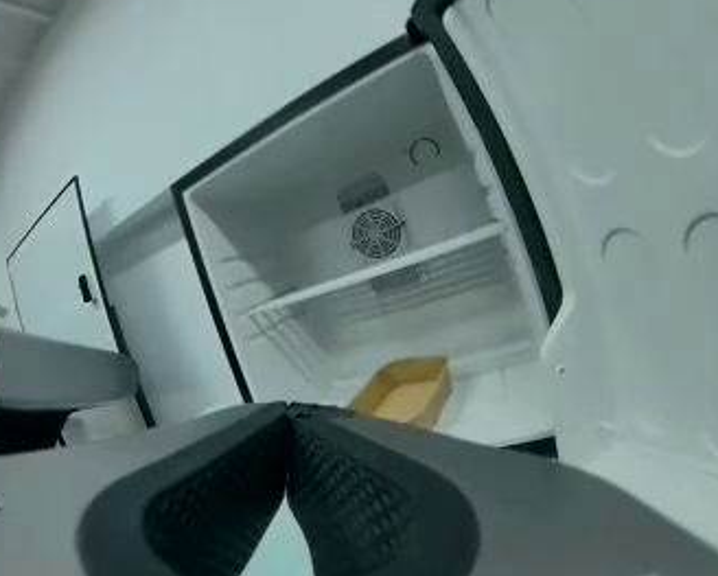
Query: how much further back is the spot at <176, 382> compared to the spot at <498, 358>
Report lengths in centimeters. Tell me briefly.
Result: 90.4 cm behind.
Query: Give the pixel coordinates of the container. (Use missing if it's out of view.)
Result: <406, 388>
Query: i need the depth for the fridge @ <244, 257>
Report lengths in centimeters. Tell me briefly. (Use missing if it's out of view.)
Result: Its depth is about 49.6 cm.
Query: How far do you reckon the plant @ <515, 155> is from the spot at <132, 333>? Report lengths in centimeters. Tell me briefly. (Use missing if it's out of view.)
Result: missing
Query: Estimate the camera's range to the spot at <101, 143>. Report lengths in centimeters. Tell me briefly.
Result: Close to 111.0 cm.
